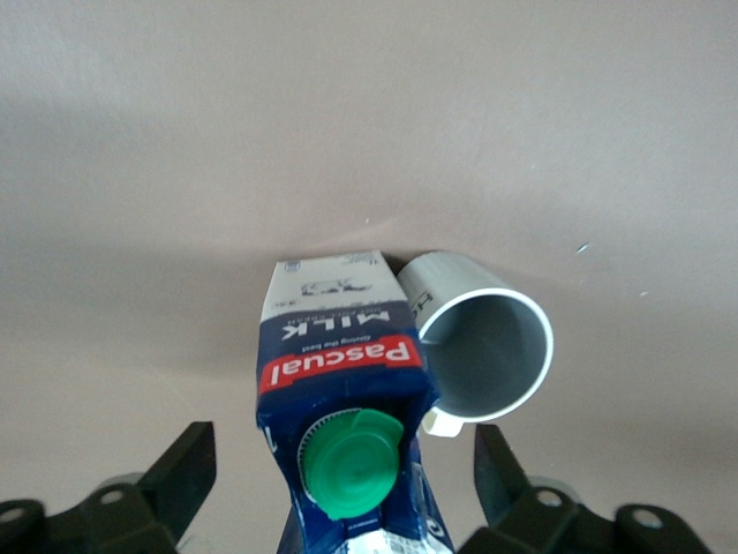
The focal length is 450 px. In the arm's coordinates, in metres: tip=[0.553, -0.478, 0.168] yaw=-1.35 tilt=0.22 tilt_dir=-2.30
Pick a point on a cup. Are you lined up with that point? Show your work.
Cup: pixel (486, 335)
Where the gripper would land: (344, 451)
Gap right in the image: about 0.108 m
Gap up in the image: about -0.017 m (as if seen from straight overhead; perspective puts the point's pixel above the landing spot)
Image right, in the arm's axes = (cos(yaw), sin(yaw)) = (cos(-1.35), sin(-1.35)) = (0.219, -0.976)
Image up, in the arm's axes = (-sin(yaw), cos(yaw)) = (0.976, 0.219)
Move = gap right * image right + gap up * image up = 0.108 * (0.219, -0.976) + (-0.017) * (0.976, 0.219) = (0.007, -0.109) m
Target = tip + move = (0.553, -0.478) + (0.007, -0.109) = (0.560, -0.587) m
Distance to move = sqrt(0.007^2 + (-0.109)^2) = 0.109 m
Lined up (within 0.02 m)? 0.109 >= 0.02, so no
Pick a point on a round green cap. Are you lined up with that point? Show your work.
Round green cap: pixel (349, 468)
Where the gripper would land: (344, 451)
Gap right in the image: about 0.001 m
Gap up in the image: about 0.004 m
Image right, in the arm's axes = (cos(yaw), sin(yaw)) = (cos(-1.35), sin(-1.35)) = (0.219, -0.976)
Image up, in the arm's axes = (-sin(yaw), cos(yaw)) = (0.976, 0.219)
Move = gap right * image right + gap up * image up = 0.001 * (0.219, -0.976) + 0.004 * (0.976, 0.219) = (0.004, 0.000) m
Target = tip + move = (0.553, -0.478) + (0.004, 0.000) = (0.557, -0.478) m
Distance to move = sqrt(0.004^2 + 0.000^2) = 0.004 m
Lined up (within 0.02 m)? 0.004 < 0.02, so yes
